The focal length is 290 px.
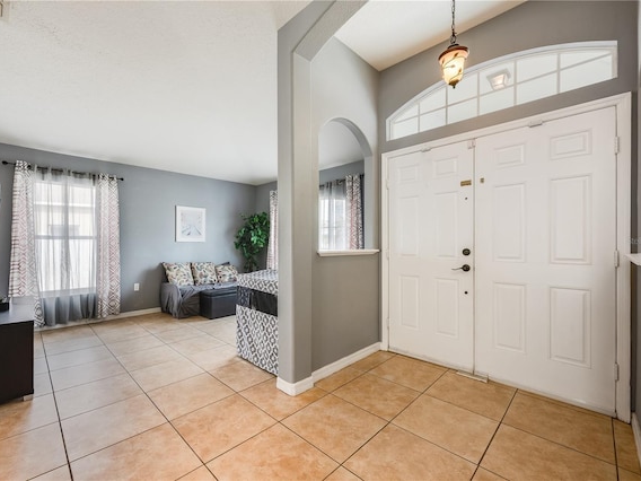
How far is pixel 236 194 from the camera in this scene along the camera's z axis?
254 inches

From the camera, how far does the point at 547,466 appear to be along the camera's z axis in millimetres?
1567

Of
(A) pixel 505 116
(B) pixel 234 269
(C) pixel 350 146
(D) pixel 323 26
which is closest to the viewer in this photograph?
(D) pixel 323 26

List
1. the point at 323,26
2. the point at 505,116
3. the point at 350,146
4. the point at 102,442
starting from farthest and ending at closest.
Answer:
the point at 350,146
the point at 505,116
the point at 323,26
the point at 102,442

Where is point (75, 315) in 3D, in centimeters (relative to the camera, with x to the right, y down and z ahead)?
(-373, 114, 415)

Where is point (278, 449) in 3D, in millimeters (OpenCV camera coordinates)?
(-245, 1186, 1612)

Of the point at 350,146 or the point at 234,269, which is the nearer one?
the point at 350,146

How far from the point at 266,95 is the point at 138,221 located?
11.6 ft

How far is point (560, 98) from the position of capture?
2.23 m

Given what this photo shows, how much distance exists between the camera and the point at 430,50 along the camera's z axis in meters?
2.83

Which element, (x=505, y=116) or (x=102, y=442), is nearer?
(x=102, y=442)

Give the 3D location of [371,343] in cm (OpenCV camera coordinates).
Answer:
(54, 110, 309)

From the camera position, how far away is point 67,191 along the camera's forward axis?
4.13m

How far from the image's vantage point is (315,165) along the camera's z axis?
96.4 inches

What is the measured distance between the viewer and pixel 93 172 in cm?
442

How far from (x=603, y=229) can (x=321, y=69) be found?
8.19ft

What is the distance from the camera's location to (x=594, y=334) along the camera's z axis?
2102 millimetres

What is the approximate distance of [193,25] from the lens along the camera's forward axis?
203 cm

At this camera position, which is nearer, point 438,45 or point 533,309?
point 533,309

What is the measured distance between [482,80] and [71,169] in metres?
5.53

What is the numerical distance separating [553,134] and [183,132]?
3.90m

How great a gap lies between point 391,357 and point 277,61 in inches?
118

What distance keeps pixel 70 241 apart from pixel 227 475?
176 inches
